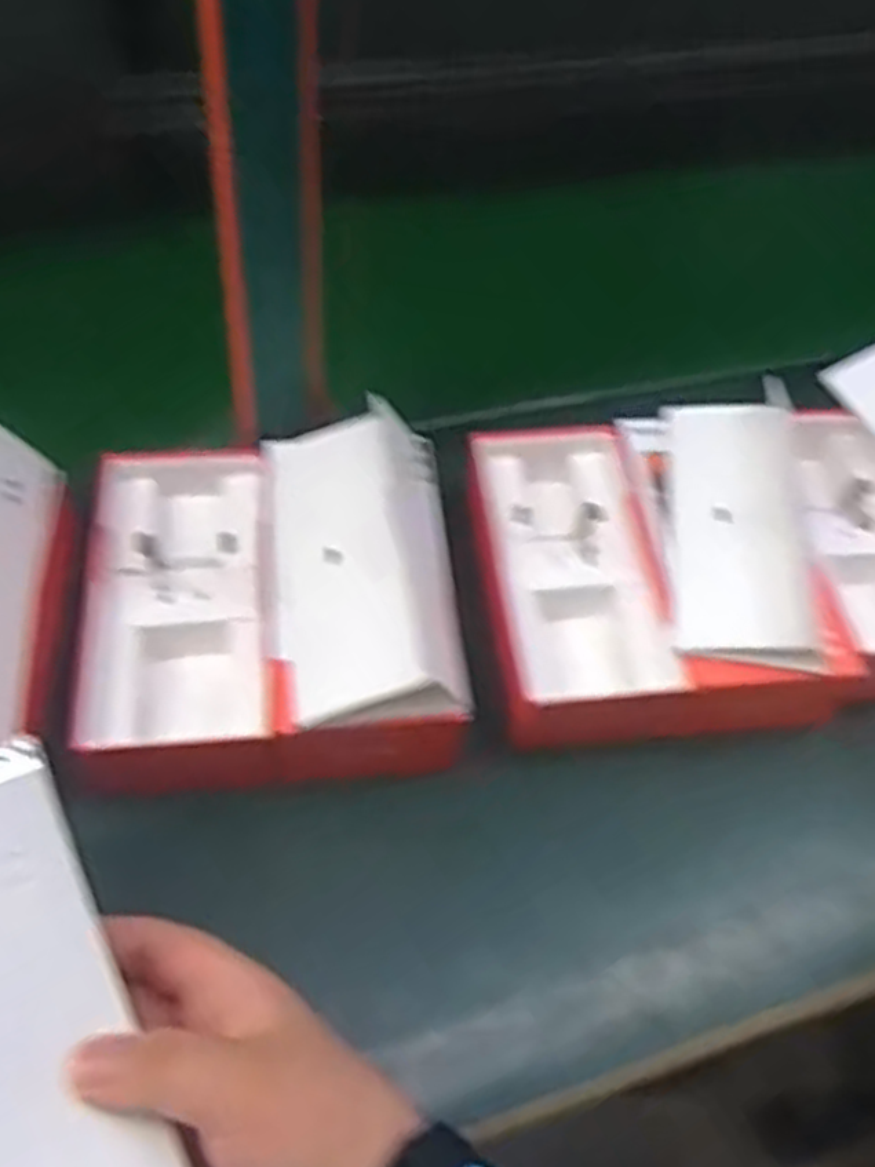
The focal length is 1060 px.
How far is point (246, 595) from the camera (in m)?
0.499
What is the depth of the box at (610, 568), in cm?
60.6
